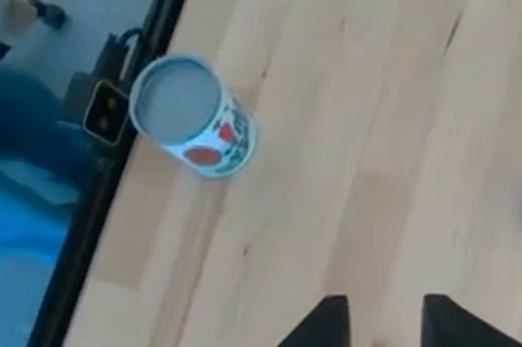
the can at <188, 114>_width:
6.1 cm
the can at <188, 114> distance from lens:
40.8 cm
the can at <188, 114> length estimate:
10.0 cm
